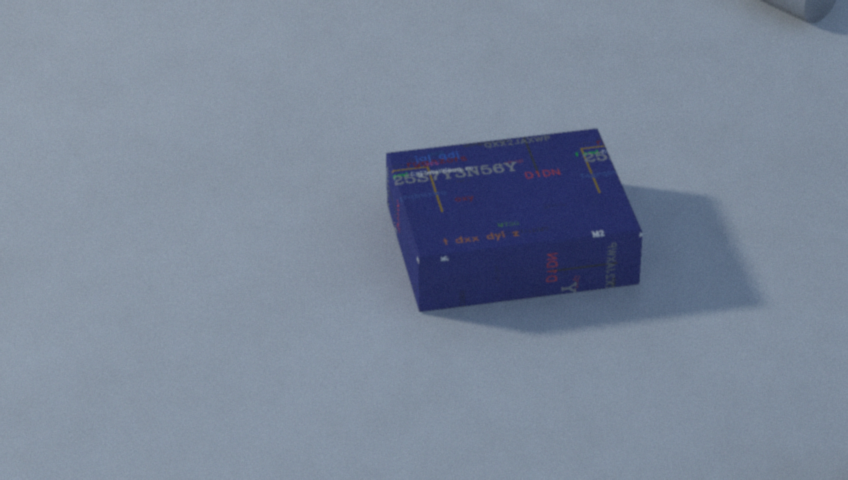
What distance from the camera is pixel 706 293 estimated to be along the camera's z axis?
905 millimetres

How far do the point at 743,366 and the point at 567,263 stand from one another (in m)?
0.078

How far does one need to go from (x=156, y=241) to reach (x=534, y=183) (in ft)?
0.497

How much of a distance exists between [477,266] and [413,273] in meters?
0.026

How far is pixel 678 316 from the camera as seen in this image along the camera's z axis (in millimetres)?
894

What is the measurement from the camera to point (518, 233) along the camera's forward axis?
89.1cm

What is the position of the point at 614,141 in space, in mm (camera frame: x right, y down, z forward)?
(80, -41, 985)

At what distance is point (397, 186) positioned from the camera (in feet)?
3.007

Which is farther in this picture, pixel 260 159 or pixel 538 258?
pixel 260 159

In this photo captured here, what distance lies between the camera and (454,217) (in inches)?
35.42

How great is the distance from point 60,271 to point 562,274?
195 mm

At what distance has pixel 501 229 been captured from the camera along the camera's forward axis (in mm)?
894

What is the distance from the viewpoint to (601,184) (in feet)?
3.005

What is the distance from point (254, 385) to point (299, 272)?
0.068 meters

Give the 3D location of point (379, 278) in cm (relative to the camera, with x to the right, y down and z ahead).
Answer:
(-1.7, 1.5, 91.3)

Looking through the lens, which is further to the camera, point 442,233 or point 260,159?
point 260,159

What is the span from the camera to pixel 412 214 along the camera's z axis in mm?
901

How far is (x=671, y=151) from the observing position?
979 mm

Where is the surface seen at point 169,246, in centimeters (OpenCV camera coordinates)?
(-10.0, 0.3, 93.1)

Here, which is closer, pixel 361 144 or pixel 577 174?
pixel 577 174

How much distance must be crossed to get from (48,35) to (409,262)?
24.1cm
